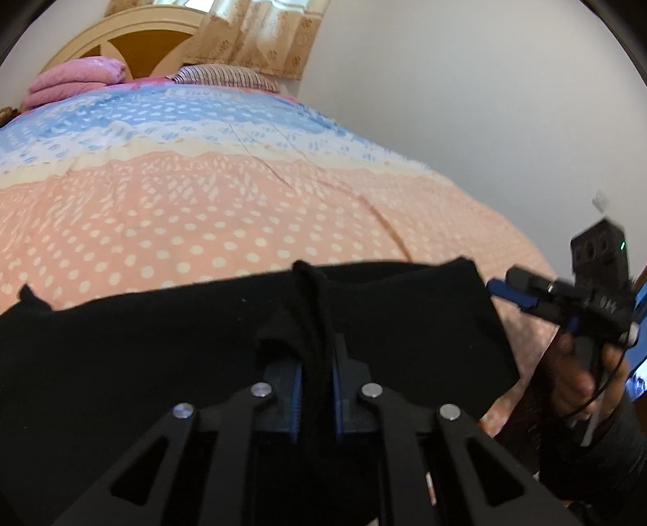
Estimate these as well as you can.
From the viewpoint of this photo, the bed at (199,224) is 188 millimeters away.
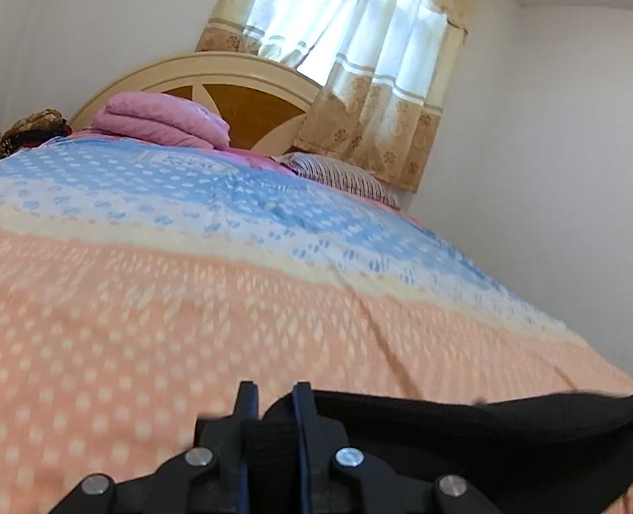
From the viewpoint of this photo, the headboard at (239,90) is 1595 millimeters away.
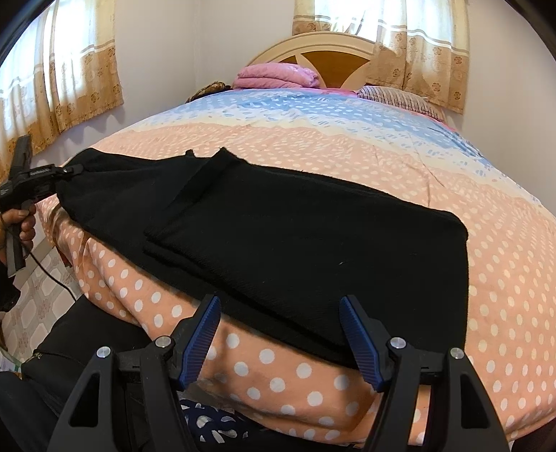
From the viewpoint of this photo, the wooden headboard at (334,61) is 1374 millimeters away.
